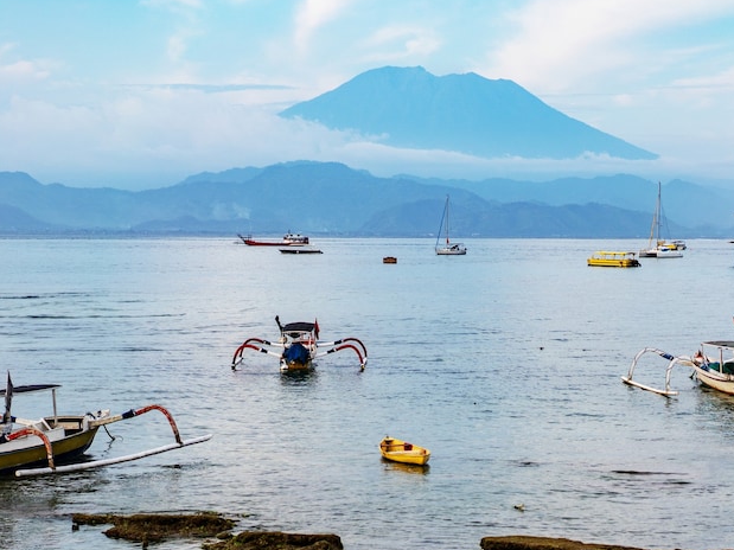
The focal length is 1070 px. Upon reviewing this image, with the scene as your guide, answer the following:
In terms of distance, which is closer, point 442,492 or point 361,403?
point 442,492

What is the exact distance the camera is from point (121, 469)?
124 feet

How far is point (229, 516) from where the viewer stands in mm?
30442

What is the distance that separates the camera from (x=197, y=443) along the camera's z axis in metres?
41.9

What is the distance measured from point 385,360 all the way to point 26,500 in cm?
4021

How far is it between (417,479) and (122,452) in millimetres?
12143

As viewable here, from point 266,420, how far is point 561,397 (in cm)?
1537

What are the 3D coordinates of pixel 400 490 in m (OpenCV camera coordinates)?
(1.05, 6.72, 33.55)

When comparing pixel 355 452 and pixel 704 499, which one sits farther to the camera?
pixel 355 452

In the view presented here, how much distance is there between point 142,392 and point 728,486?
1322 inches

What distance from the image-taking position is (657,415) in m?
48.5

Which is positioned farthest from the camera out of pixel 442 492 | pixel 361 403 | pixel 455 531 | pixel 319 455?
pixel 361 403

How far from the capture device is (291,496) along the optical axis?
108 ft

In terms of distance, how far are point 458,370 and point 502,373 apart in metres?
3.39

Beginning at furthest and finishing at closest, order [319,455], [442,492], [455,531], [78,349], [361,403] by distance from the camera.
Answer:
[78,349]
[361,403]
[319,455]
[442,492]
[455,531]

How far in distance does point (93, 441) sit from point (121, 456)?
362 centimetres

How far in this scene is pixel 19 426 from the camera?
125 ft

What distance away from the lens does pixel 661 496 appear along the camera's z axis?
32.0m

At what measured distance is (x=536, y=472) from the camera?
3592 cm

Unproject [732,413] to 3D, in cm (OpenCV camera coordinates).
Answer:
(1715, 651, 4919)

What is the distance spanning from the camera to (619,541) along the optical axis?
2660cm

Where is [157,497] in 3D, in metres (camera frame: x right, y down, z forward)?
(-6.35, 6.78, 33.43)

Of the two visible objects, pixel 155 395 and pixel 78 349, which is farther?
pixel 78 349
